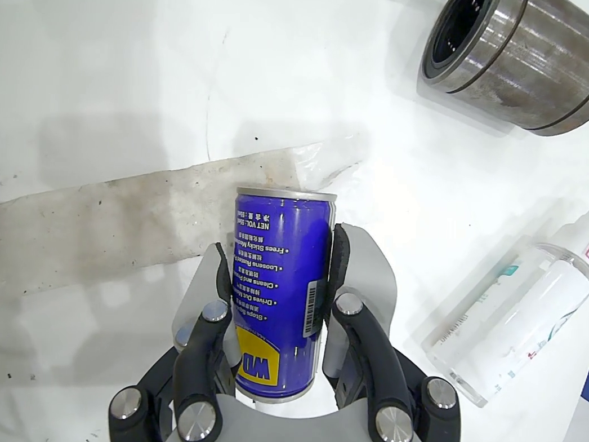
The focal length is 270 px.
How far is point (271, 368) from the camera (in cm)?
10.6
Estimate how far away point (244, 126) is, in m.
0.14
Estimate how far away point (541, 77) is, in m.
0.10
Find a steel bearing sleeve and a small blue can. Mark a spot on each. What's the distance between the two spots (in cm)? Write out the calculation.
Steel bearing sleeve: at (524, 57), depth ≈ 9.6 cm
Small blue can: at (281, 294), depth ≈ 10.0 cm
Gap in the image plane ≈ 13.2 cm
Depth gap = 10.0 - 9.6 = 0.4 cm
Straight-line distance = √(gap in the image plane² + depth gap²) = √(13.2² + 0.4²) = 13.2 cm
